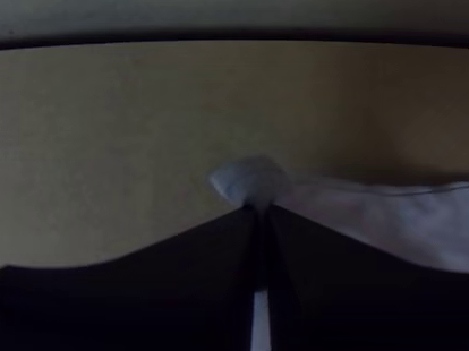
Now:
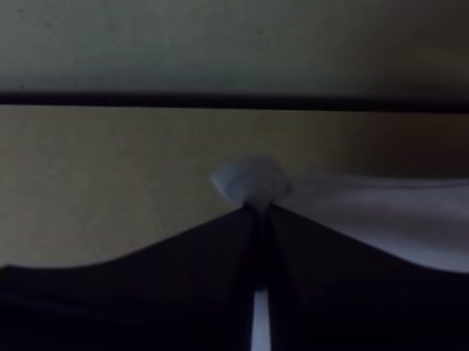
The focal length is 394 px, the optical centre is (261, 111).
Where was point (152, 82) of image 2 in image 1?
[151, 16]
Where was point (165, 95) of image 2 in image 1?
[166, 32]
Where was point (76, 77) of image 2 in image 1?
[68, 16]
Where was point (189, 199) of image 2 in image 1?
[194, 143]
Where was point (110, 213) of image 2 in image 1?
[104, 162]
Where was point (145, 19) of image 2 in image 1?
out of view
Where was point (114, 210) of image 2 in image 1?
[109, 158]
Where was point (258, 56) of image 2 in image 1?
out of view
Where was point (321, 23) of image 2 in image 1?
out of view
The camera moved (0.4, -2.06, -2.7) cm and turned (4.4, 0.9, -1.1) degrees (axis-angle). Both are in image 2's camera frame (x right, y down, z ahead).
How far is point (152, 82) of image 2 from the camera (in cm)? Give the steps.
Same point in image 1: (151, 16)
Lens distortion: too large to triangulate
Estimated depth ≈ 24.7 cm
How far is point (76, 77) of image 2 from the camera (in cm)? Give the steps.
Same point in image 1: (68, 16)
Lens distortion: too large to triangulate
Estimated depth ≈ 24.2 cm
